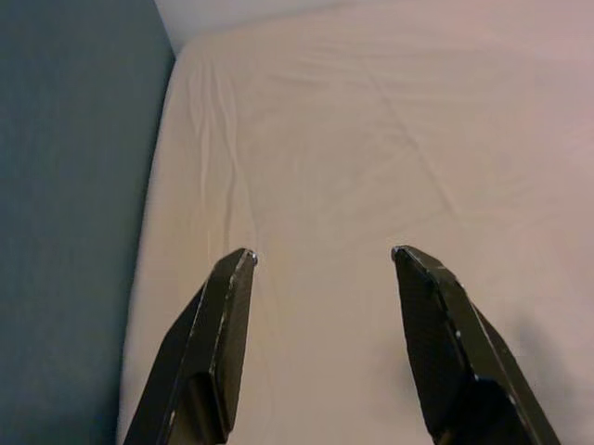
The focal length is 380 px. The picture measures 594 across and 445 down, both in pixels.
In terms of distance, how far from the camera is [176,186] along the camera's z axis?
51.5 centimetres

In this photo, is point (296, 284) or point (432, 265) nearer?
point (432, 265)

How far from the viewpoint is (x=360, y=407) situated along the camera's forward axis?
1.069 feet

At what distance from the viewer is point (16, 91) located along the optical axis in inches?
11.78

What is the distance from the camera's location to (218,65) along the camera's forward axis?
711 millimetres

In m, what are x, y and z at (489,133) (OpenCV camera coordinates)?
(0.253, -0.120, 0.500)

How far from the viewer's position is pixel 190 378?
0.066 metres

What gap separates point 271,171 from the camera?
51.4cm

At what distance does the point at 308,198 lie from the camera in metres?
0.476

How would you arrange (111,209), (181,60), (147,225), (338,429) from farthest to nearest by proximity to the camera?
(181,60) → (147,225) → (111,209) → (338,429)

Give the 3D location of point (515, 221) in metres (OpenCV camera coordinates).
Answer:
(0.238, -0.002, 0.414)

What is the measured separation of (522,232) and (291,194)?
266 millimetres

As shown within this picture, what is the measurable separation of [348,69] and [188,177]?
13.18 inches

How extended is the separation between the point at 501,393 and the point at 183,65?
2.546ft

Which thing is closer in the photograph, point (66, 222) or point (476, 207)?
point (66, 222)

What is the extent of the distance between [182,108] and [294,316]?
42.2 cm

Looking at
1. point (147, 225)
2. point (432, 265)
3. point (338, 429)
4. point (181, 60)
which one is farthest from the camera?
point (181, 60)

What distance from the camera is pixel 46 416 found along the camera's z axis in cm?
28.4

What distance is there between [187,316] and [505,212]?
430mm

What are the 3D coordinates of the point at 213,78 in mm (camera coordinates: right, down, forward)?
(-155, -261, 679)

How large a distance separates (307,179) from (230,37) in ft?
1.511

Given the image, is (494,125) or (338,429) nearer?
(338,429)

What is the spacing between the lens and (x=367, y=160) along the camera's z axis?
501 millimetres
